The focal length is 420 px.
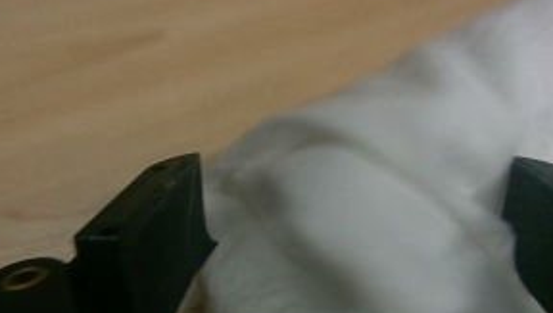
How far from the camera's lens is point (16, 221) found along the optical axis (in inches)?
4.86

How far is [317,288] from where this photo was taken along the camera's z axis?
91mm

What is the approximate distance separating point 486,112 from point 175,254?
0.092m

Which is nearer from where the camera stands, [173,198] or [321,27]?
[173,198]

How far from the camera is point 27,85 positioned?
14.6 cm

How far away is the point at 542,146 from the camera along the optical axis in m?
0.118

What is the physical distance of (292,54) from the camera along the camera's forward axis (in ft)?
0.499

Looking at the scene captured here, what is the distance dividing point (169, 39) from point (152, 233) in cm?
9.9

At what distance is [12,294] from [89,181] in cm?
6.7

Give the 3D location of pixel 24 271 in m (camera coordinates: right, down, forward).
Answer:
(-0.040, 0.019, 0.070)

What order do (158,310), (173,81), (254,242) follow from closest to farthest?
(158,310)
(254,242)
(173,81)

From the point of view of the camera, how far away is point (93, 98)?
14.3 cm

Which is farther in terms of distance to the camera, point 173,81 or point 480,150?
point 173,81

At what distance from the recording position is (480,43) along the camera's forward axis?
13.8cm

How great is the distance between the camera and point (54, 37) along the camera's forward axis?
0.510ft

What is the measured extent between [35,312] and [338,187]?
6.2cm

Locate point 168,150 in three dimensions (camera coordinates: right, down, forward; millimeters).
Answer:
(-33, -2, 134)

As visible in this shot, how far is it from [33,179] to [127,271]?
3.11 inches

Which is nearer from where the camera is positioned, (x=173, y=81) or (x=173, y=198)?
(x=173, y=198)

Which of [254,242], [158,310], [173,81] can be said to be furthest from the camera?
[173,81]

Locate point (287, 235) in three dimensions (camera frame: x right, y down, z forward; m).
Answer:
(0.003, 0.018, 0.095)

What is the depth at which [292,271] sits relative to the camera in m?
0.094

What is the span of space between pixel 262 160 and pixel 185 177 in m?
0.023
